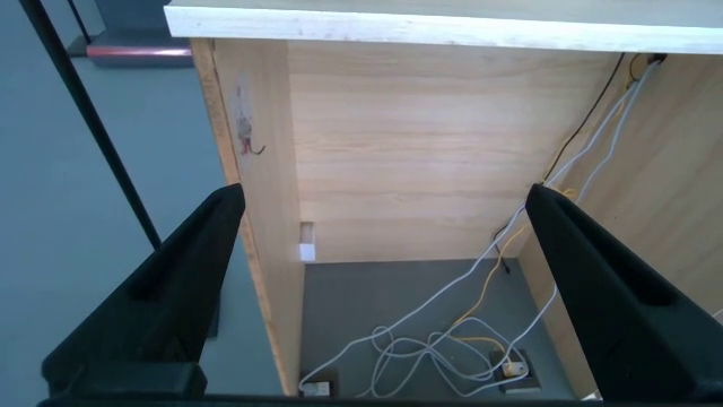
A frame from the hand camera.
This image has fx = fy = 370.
**Question:** Of point 25,41 and point 653,258, which has the smaller depth?
**Answer:** point 653,258

**Question:** Which has the larger distance to the camera, point 203,149 or point 519,98?
**Answer:** point 203,149

**Question:** Would you say point 167,155 sits under 2.6 feet away from the camera? (yes/no)
**Answer:** no

**Question:** distance camera point 107,217
**Answer:** about 4.2 feet

**Question:** what depth is point 179,112 at
**Answer:** about 5.6 feet

